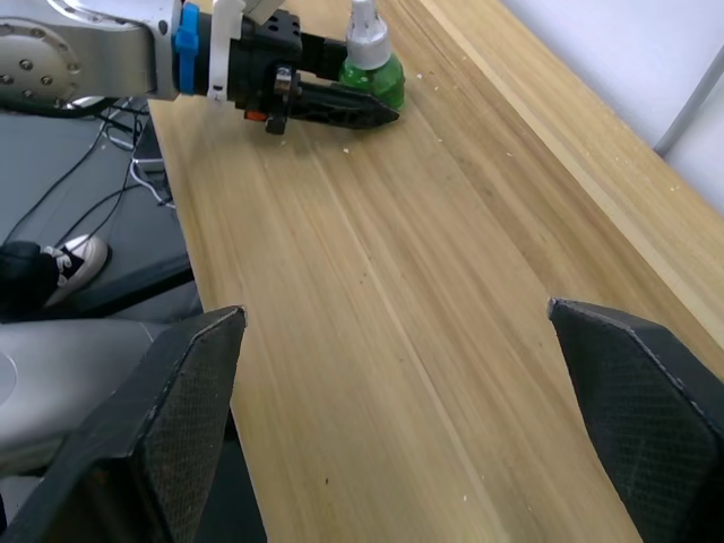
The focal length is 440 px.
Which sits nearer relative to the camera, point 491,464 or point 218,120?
point 491,464

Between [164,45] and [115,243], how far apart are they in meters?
0.957

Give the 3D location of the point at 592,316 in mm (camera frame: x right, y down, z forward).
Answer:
(45, 8, 87)

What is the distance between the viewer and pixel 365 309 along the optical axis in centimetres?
24.7

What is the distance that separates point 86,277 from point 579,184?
1.064 metres

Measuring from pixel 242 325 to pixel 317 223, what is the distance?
0.175 meters

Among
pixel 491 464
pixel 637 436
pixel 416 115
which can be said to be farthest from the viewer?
pixel 416 115

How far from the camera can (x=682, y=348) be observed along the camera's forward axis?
0.230ft

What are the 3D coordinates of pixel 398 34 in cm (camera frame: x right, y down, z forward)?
(2.7, -18.5, 33.7)

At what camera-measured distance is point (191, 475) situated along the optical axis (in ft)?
0.227

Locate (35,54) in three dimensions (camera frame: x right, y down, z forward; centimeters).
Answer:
(-17.0, -11.4, 22.4)

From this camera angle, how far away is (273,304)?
254 mm

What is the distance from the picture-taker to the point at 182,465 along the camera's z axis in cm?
6.6

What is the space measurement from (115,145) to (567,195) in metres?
1.268

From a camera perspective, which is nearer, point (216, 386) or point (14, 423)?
point (216, 386)

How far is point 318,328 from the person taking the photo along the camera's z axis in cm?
24.5

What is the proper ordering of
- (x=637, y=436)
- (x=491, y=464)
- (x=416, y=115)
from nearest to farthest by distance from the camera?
1. (x=637, y=436)
2. (x=491, y=464)
3. (x=416, y=115)

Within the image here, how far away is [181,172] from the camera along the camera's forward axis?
0.988 ft

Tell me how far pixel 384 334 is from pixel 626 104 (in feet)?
0.726

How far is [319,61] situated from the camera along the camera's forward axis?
0.967ft

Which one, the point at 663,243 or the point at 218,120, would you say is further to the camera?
the point at 218,120

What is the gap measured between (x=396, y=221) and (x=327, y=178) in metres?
0.056

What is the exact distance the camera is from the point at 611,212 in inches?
10.16
